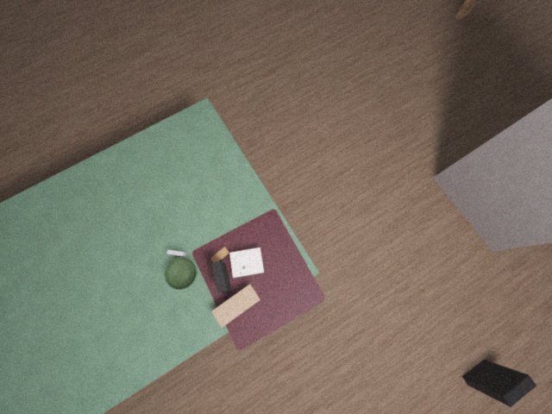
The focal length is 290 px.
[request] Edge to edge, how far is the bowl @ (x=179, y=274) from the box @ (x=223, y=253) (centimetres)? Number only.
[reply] 6
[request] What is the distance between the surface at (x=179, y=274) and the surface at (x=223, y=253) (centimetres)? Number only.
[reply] 18
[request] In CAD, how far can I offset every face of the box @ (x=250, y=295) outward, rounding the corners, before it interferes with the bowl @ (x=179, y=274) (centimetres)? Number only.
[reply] 12
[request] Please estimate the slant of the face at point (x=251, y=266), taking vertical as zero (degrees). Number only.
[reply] 90
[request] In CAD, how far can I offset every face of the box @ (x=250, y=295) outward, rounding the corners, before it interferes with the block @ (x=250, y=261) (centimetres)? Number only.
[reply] 3
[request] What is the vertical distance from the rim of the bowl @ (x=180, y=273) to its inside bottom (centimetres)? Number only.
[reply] 3
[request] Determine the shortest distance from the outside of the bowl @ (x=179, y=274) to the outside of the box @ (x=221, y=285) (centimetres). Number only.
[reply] 7
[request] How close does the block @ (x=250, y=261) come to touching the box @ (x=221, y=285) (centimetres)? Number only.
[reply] 2
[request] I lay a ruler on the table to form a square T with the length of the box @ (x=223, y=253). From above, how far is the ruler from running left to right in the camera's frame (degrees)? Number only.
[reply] 47
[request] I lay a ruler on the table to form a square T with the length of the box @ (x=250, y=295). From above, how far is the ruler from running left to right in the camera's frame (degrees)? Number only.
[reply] 52
